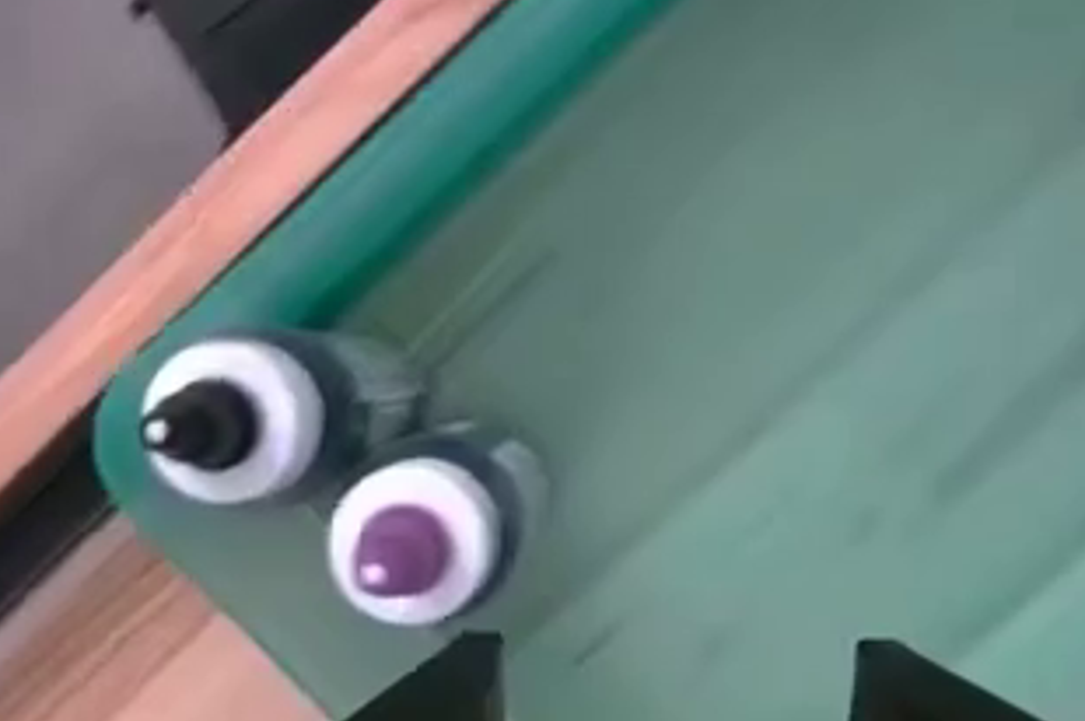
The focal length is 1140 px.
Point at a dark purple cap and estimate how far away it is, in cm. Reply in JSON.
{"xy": [400, 554], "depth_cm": 18.4}
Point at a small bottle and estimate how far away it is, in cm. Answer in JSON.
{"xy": [271, 404], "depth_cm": 19.0}
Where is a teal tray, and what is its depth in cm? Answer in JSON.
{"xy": [985, 355], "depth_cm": 27.7}
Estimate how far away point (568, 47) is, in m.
0.250
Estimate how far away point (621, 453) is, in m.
0.285
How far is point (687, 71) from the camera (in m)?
0.272
